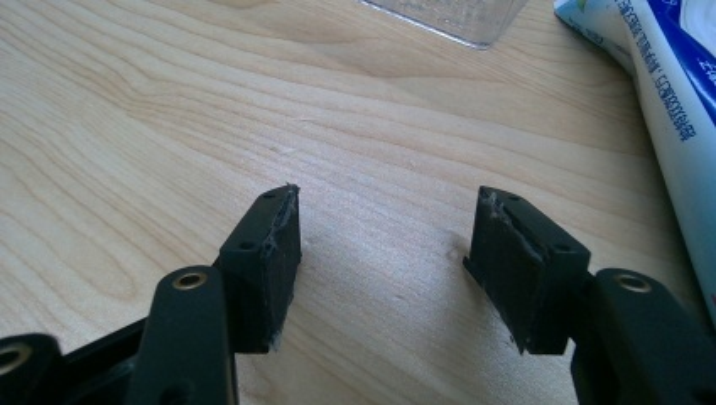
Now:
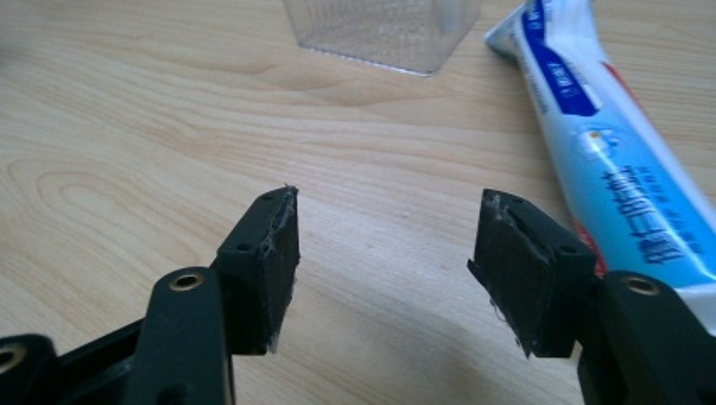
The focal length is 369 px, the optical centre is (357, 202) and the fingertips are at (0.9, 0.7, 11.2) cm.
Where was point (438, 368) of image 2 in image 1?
out of view
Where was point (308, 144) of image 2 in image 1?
[312, 124]
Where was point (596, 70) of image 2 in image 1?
out of view
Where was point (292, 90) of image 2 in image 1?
[294, 40]
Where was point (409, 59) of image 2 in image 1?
[457, 22]
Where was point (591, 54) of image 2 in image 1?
out of view
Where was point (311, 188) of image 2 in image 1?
[314, 193]
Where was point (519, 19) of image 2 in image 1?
out of view
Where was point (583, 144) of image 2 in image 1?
out of view
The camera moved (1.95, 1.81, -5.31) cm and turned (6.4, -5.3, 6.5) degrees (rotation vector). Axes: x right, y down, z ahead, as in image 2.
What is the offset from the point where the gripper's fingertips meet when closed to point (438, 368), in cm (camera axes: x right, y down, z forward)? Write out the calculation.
In image 1: out of view, so can't triangulate
Depth by eye ≈ 12.1 cm
Right of the camera = (x - centre x) * depth / focal length = (438 - 357) * 12.1 / 369 = 2.7 cm
Down from the camera = (y - centre y) * depth / focal length = (368 - 202) * 12.1 / 369 = 5.4 cm
Offset = (right, down, depth) - fingertips = (2.7, 5.4, 12.1) - (0.9, 0.7, 11.2) = (1.8, 4.7, 0.9) cm
Between the fingers? no
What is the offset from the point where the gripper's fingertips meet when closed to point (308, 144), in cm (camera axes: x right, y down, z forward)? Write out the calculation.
In image 1: (312, 124)
Lens distortion: small
With the camera's turn undone = (312, 124) rotated by (-6.4, 5.3, -6.5) degrees = (341, 170)
Parallax in x = 341 - 308 = 33 px
Pixels from centre = 341 - 357 = -16 px
Depth = (focal length * move right - pixels from centre * move ahead) / parallax = (369 * 1.95 - (-16) * (-5.31)) / 33 = (719.55 - 84.96) / 33 = 634.59 / 33 = 19.2 cm
Right of the camera = (x - centre x) * depth / focal length = (308 - 357) * 19.2 / 369 = -2.5 cm
Down from the camera = (y - centre y) * depth / focal length = (144 - 202) * 19.2 / 369 = -3.0 cm
Offset = (right, down, depth) - fingertips = (-2.5, -3.0, 19.2) - (0.9, 0.7, 11.2) = (-3.4, -3.7, 8.0) cm
Between the fingers? no
